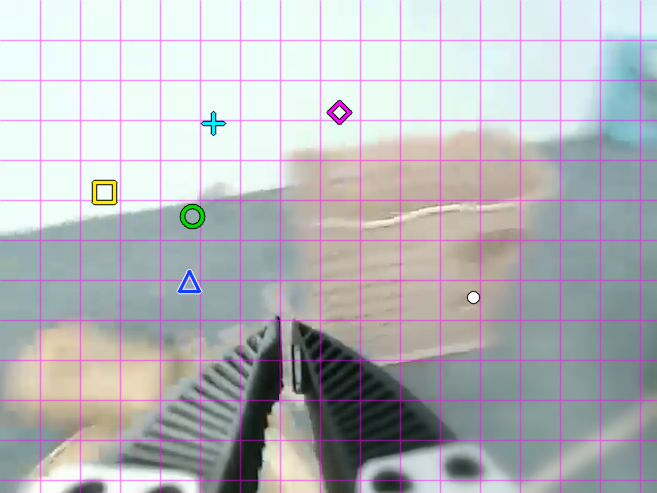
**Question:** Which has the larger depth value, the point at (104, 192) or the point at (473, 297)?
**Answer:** The point at (104, 192), by depth.

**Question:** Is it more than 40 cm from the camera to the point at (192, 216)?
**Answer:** Yes

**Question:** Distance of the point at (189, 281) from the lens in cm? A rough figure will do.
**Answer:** The point at (189, 281) sits about 47 cm away.

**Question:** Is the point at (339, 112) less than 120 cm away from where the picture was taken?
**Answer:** Yes

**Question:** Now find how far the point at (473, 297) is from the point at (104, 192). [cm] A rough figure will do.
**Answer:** ~44 cm

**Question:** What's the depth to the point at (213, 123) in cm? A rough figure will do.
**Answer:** Somewhere near 53 cm.

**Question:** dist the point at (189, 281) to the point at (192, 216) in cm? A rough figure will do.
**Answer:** It's about 10 cm.

